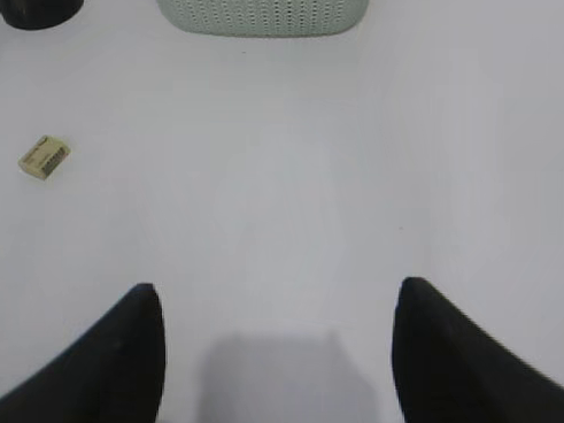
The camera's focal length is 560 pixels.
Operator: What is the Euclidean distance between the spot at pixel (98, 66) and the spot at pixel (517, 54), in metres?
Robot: The direct distance between the spot at pixel (98, 66) and the spot at pixel (517, 54) works out to 0.361 metres.
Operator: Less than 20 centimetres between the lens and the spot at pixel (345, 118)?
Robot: No
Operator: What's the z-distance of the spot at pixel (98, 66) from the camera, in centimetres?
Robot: The spot at pixel (98, 66) appears at a camera distance of 49.9 centimetres.
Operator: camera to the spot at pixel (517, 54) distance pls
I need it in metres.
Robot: The estimated depth of the spot at pixel (517, 54) from the camera is 0.476 metres.
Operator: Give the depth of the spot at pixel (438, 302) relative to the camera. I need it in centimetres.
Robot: From the lens, the spot at pixel (438, 302) is about 10.5 centimetres away.
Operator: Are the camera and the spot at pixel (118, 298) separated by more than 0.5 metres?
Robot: No
